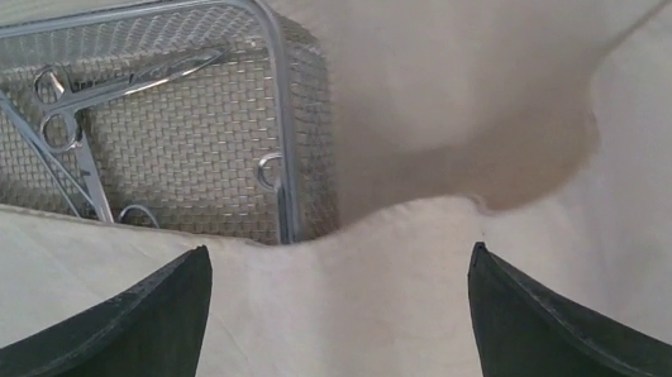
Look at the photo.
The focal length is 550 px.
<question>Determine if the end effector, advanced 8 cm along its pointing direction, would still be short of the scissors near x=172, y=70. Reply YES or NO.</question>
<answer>YES</answer>
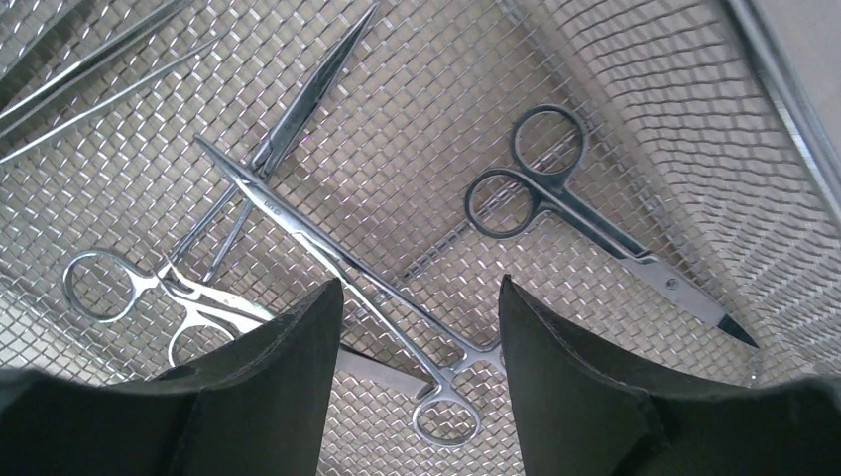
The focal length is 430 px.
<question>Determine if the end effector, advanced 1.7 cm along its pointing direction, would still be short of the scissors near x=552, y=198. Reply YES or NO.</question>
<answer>YES</answer>
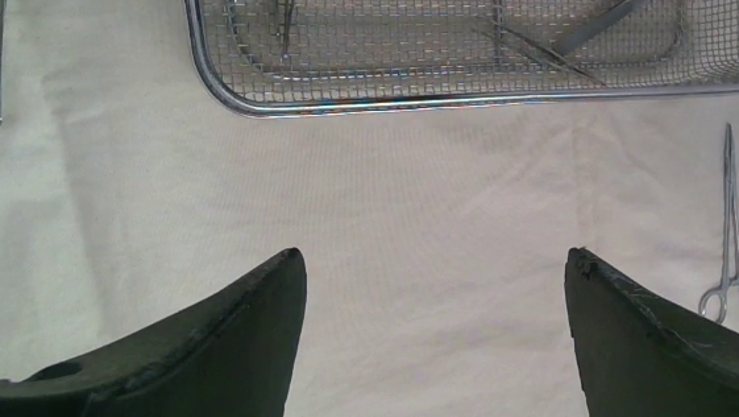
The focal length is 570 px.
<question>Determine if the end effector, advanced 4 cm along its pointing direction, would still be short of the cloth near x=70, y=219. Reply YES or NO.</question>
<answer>YES</answer>
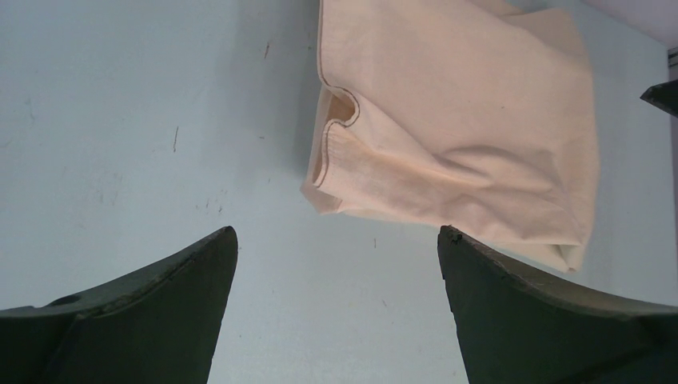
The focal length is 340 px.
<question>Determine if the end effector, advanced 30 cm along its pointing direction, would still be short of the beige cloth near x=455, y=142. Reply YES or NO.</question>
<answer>NO</answer>
